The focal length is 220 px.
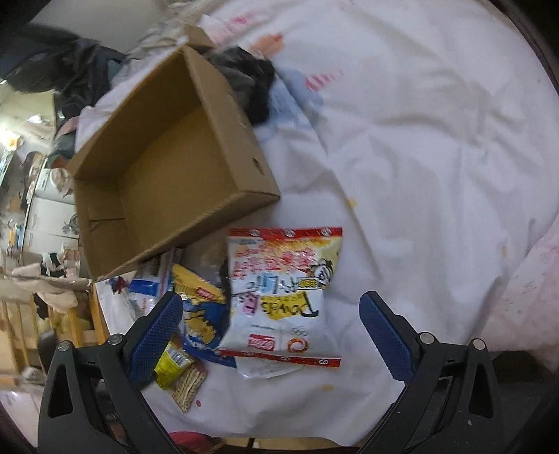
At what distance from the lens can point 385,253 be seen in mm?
157

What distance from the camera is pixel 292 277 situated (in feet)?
0.511

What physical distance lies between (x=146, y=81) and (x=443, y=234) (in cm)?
32.5

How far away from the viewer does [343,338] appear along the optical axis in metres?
0.160

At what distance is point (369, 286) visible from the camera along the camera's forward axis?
0.161 meters

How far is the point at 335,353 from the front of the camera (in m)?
0.136

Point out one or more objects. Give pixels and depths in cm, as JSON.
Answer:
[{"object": "white-and-red bag", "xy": [283, 290], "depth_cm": 15.4}, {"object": "empty cardboard box", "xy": [168, 168], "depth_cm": 27.1}, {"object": "bed sheet", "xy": [401, 146], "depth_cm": 15.8}]

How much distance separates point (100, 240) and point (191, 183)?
0.179 metres

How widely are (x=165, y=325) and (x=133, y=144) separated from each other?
0.293 m

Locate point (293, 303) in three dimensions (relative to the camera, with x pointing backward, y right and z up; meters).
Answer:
(-0.148, 0.017, -0.051)

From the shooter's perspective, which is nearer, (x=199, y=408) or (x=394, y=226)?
(x=394, y=226)

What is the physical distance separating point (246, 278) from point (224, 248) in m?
0.078

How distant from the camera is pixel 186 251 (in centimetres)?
25.8

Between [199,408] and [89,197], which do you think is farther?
[89,197]

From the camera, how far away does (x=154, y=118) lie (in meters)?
0.232

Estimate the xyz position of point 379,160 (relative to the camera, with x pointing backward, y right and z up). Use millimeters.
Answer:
(-168, 97, 65)

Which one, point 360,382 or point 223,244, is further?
point 223,244

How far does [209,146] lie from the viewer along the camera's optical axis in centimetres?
24.7
